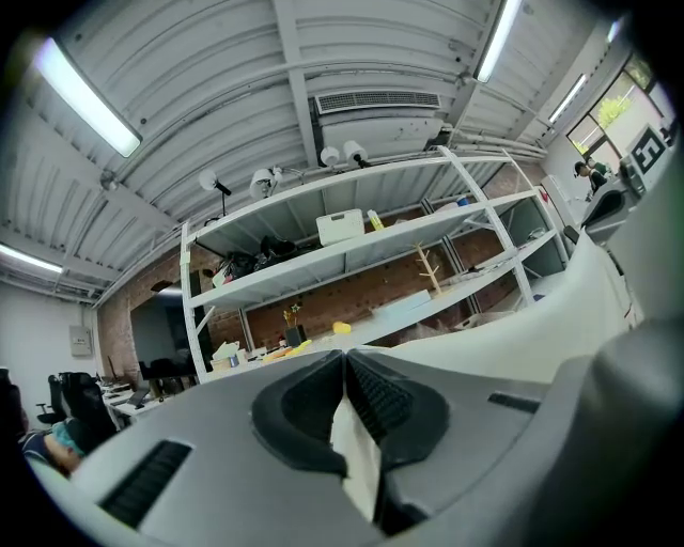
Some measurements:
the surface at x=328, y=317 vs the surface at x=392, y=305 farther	surface at x=328, y=317
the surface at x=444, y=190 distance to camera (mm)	1392
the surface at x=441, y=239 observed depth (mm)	1389
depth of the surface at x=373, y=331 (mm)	661
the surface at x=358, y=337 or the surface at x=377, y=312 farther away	surface at x=377, y=312
